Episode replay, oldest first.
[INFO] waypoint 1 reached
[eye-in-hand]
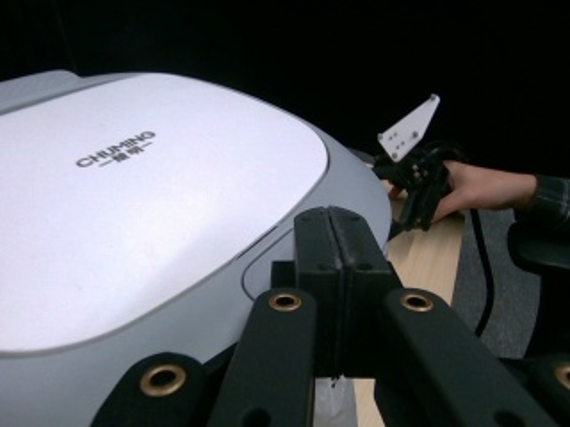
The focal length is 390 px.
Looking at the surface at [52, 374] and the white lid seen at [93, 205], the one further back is the white lid seen at [93, 205].
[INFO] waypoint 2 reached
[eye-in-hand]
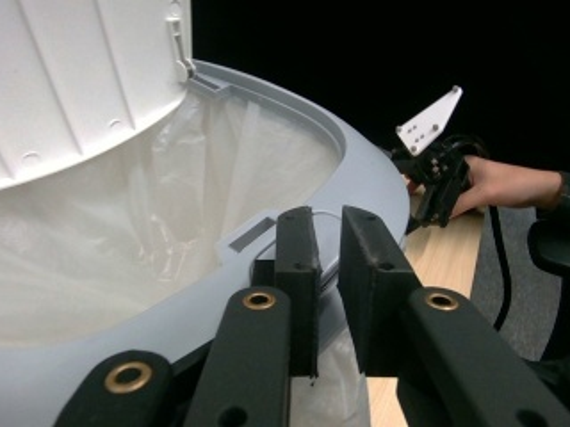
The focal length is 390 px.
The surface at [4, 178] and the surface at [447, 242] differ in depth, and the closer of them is the surface at [4, 178].
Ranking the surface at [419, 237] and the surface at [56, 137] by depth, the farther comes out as the surface at [419, 237].
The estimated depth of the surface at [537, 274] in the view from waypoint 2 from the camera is 54.1 inches.
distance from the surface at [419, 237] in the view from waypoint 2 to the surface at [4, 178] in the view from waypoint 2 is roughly 17.4 inches
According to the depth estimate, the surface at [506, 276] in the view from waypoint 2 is 22.2 inches from the camera.
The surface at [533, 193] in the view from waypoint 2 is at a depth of 18.0 inches.
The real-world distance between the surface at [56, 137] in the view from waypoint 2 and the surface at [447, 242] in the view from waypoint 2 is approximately 17.6 inches.
